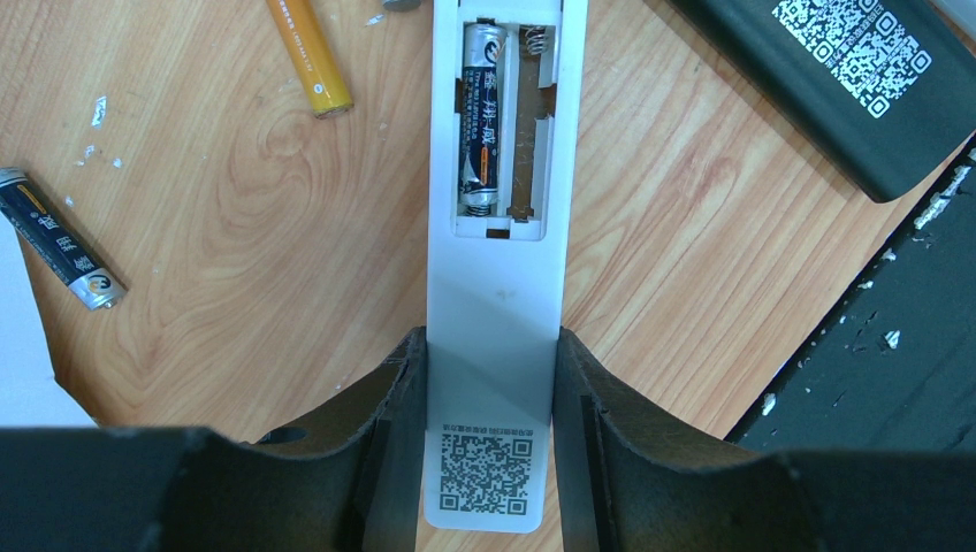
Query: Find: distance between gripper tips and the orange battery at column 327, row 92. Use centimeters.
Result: Something like 8.1 centimetres.
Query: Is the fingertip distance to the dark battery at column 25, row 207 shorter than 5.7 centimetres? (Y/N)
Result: N
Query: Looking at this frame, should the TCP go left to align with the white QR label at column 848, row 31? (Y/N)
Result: N
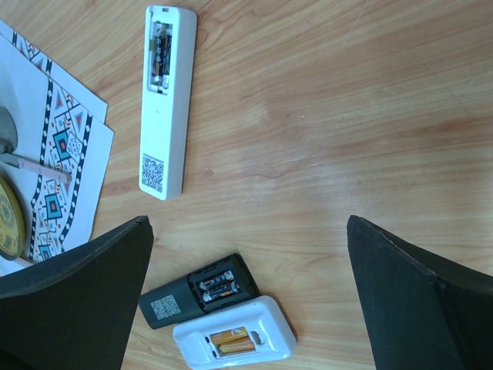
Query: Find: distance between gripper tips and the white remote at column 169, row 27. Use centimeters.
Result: Something like 16.4 centimetres.
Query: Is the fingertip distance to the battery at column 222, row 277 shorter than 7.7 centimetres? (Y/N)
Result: N
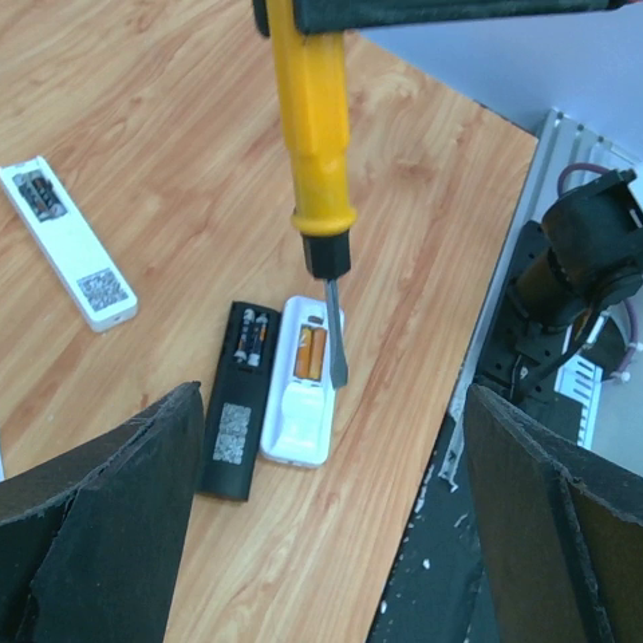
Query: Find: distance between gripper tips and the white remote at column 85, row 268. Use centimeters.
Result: Something like 32.3 centimetres.
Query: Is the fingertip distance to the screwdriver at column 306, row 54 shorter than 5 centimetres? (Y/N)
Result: N
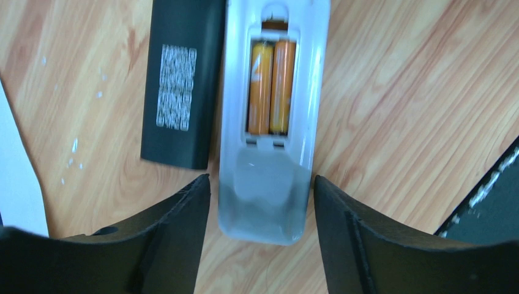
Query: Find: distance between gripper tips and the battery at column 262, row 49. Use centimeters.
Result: Something like 6.9 centimetres.
